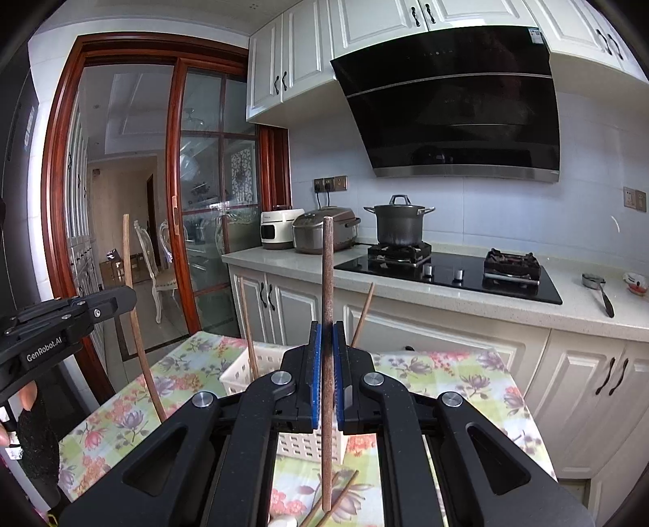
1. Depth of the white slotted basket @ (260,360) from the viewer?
Approximately 32.9 cm.
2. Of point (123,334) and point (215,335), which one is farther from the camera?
Point (123,334) is farther.
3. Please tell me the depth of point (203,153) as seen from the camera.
It's roughly 131.7 cm from the lens.
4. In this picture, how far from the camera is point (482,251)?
Close to 99.9 cm.
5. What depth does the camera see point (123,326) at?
213.3 cm or so.
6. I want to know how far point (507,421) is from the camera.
The depth is 28.0 cm.
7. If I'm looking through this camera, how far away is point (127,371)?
It's 139.4 cm away.
